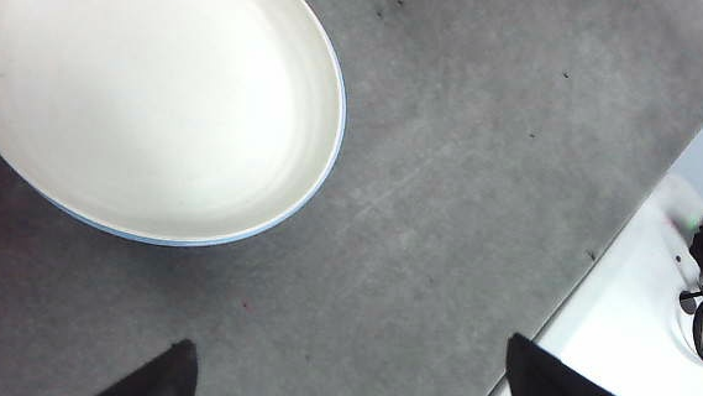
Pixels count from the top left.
Would you say the white plate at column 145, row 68 is left or right of the gripper? Tell me briefly.
Answer:
I'm going with left.
Based on the hand-eye camera, up or down to aim at the white plate? Tell me briefly.
Answer:
Up, as the camera sees it.
What is the projected distance from the fingertips to the white plate along the approach direction? Tell me briefly.
Answer:
It's 8.9 inches.
